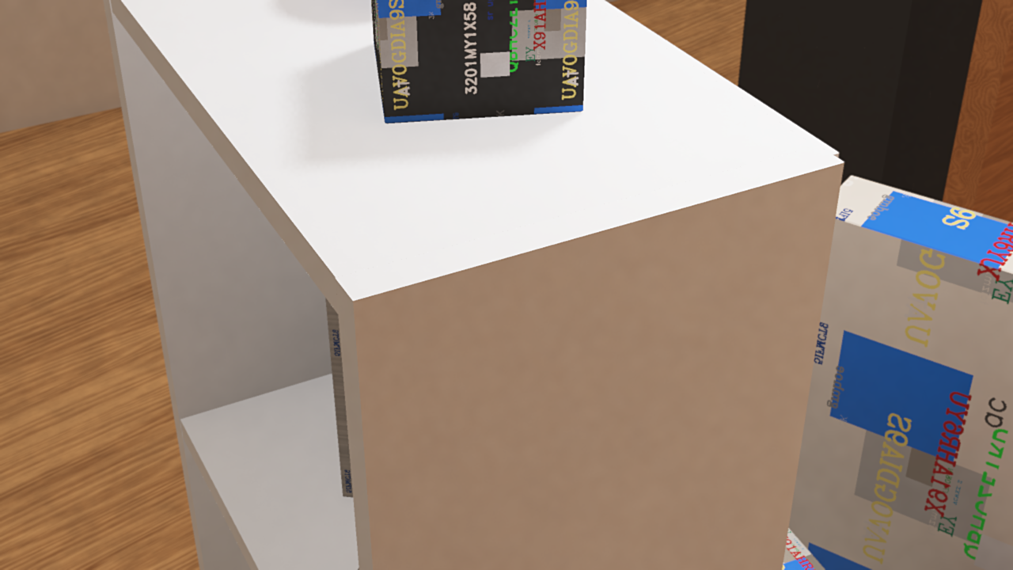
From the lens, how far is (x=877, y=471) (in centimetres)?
92.4

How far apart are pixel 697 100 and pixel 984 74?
152.0cm

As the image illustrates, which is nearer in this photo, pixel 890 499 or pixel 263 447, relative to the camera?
pixel 263 447

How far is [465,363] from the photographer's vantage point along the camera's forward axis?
1.446 ft

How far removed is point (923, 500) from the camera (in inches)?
35.94

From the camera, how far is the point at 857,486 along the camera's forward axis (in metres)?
0.94

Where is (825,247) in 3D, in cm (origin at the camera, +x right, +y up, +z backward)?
(11.4, 1.3, -49.6)

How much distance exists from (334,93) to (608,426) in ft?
0.53

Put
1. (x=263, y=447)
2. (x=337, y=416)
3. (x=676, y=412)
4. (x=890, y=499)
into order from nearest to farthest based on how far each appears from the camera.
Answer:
1. (x=676, y=412)
2. (x=337, y=416)
3. (x=263, y=447)
4. (x=890, y=499)

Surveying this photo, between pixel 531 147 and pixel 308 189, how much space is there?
0.08 metres

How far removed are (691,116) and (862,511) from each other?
0.52 meters

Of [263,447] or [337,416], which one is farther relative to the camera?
[263,447]

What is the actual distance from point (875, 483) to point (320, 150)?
57.2 centimetres

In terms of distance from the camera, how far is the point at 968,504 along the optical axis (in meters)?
0.89

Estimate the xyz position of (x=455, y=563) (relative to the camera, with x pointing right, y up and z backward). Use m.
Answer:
(-0.018, -0.098, -0.485)

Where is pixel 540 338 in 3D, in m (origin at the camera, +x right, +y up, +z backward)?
(0.011, -0.017, -0.451)

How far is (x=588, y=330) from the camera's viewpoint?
45.9cm

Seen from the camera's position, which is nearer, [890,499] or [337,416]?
[337,416]

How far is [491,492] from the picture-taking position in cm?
47.6

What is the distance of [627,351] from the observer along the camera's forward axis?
473 mm

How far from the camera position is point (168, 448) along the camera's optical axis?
7.825 feet

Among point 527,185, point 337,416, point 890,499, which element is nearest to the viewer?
point 527,185

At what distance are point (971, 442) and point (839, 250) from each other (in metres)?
0.15
